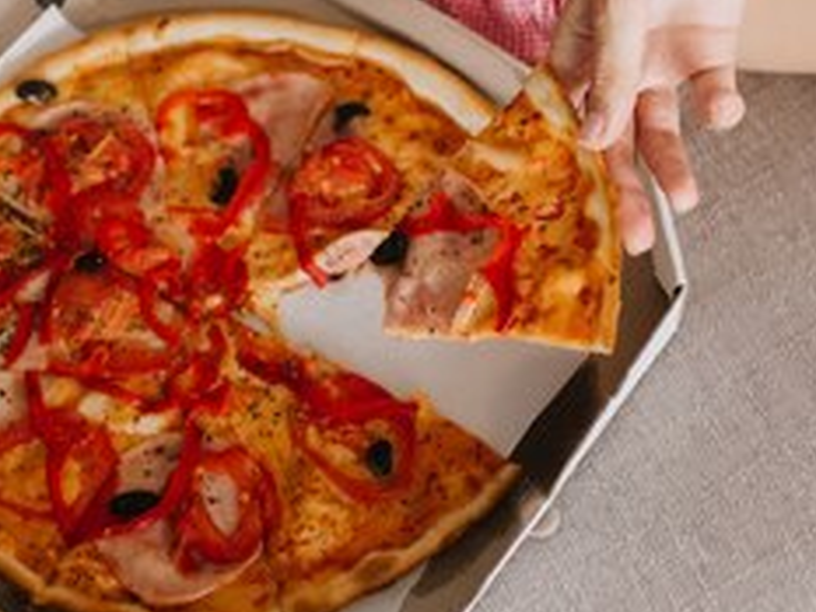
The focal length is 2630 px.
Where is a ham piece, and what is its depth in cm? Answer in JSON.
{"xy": [439, 271], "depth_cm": 129.0}
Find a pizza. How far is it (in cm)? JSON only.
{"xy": [173, 292], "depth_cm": 132.2}
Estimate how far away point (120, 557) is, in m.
1.230
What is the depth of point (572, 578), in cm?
126.5
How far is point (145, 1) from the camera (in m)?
1.402
